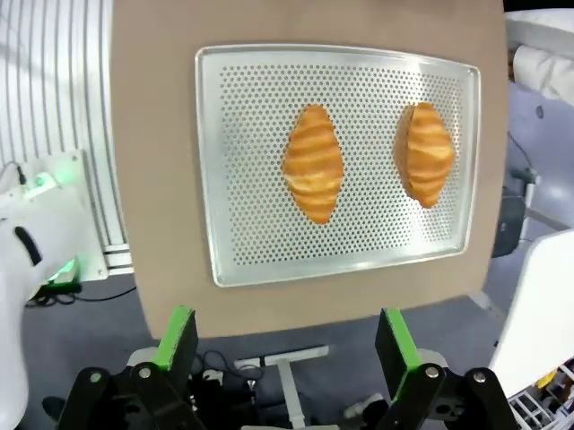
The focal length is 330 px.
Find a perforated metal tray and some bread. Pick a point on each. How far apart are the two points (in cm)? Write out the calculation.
Perforated metal tray: at (254, 89), depth ≈ 36.9 cm
Bread: at (314, 159), depth ≈ 36.3 cm
Offset across the image ≈ 11.3 cm
Depth offset = 36.9 − 36.3 = 0.6 cm
Total distance = √(offset across the image² + depth offset²) = √(11.3² + 0.6²) = 11.3 cm
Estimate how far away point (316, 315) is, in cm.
49.0
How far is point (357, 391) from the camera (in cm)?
185.3
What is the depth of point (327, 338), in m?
1.645
